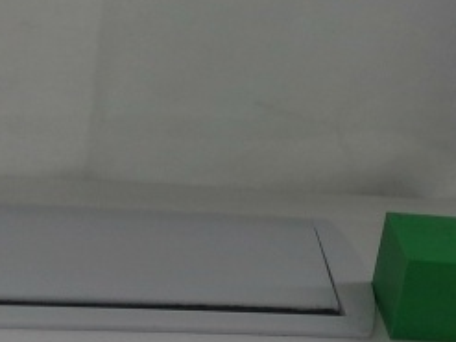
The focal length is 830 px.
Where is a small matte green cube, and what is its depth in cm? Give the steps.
Location: (438, 267)
Edges: (431, 339), (441, 216)
Size in pixels = √((441 - 431)² + (339 - 216)²) = 123 px
Physical size ≈ 6.6 cm
Distance = focal length · physical size / size in pixels = 830 · 6.6 / 123 = 44.5 cm
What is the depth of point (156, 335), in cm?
41.5
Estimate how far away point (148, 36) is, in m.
0.54
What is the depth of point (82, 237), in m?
0.49
